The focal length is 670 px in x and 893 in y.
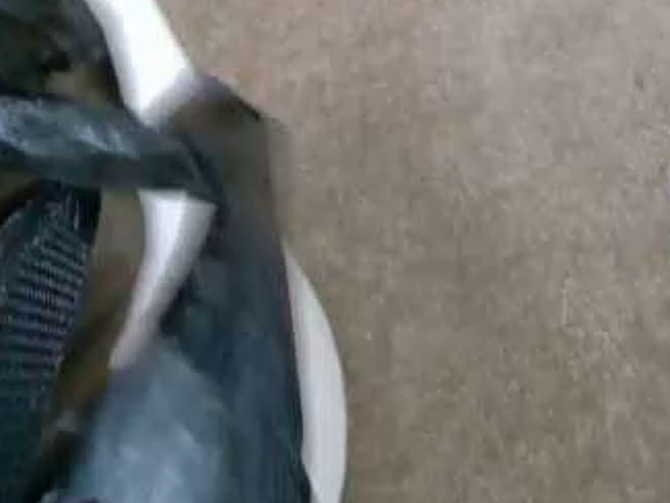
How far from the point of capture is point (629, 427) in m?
0.311

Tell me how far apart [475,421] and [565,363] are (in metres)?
0.048

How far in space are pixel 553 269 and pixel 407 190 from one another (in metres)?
0.092

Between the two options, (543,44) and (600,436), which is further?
(543,44)

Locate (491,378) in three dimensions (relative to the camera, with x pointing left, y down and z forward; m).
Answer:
(-0.078, 0.047, 0.343)

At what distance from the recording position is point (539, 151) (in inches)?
14.80

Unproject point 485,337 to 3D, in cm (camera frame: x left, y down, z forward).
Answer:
(-7.7, 3.2, 35.2)

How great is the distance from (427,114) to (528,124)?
0.062m

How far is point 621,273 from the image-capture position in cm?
33.6

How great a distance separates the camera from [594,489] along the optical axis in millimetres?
308

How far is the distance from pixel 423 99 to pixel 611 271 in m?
0.139

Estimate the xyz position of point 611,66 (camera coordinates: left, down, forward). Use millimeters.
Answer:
(-155, -78, 377)

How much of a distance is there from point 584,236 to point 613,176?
0.098 feet

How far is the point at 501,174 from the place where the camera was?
380 mm

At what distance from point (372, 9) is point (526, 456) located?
0.828 feet

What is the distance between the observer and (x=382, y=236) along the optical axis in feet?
1.305

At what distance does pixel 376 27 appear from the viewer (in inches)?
17.99

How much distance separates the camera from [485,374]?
0.345 m

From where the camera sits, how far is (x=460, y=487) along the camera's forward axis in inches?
13.01
